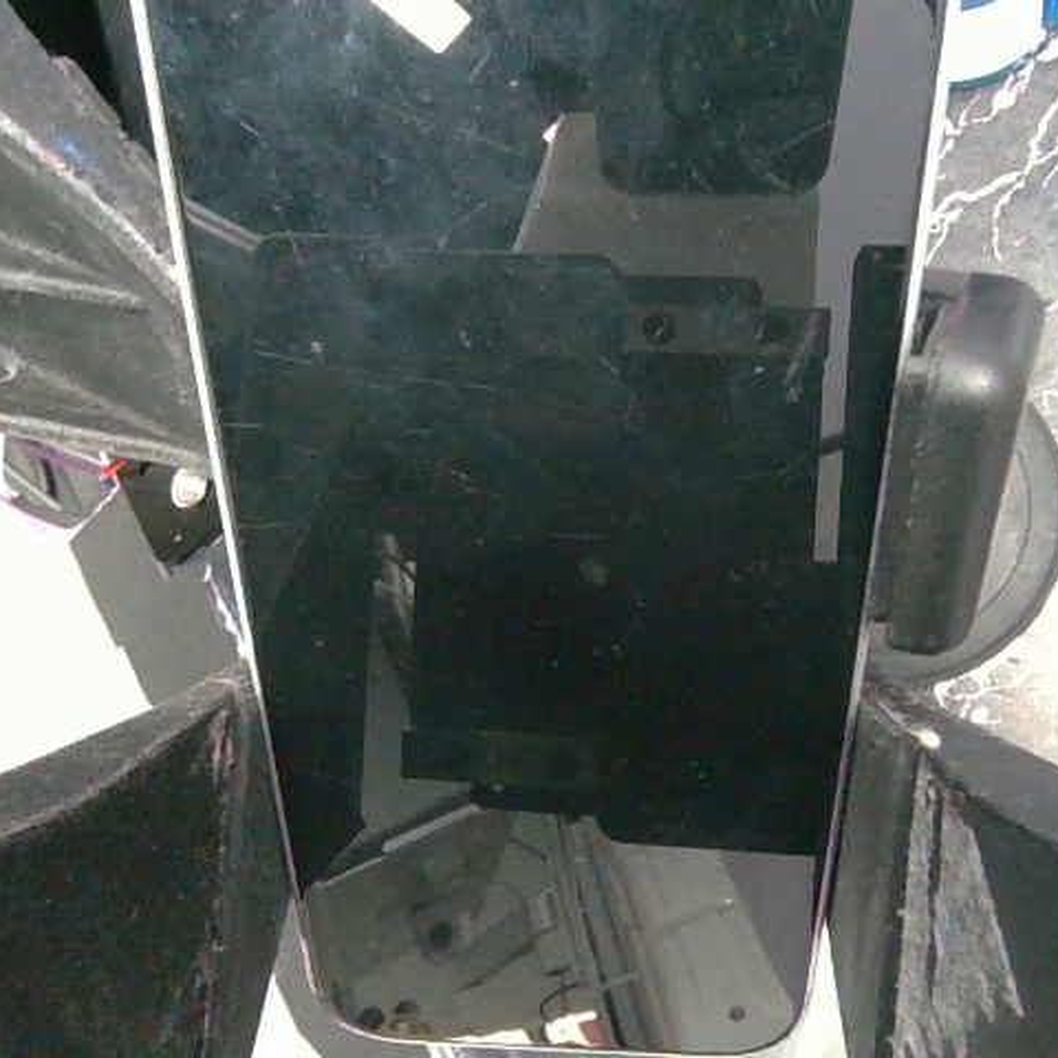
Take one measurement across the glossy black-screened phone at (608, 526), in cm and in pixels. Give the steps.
Real size ≈ 6.7 cm
Edge pixels: (225, 526), (871, 526)
Apparent size = 871 - 225 = 646 px
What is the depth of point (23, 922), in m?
0.070
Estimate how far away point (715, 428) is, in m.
0.091
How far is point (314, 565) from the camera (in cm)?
10.2
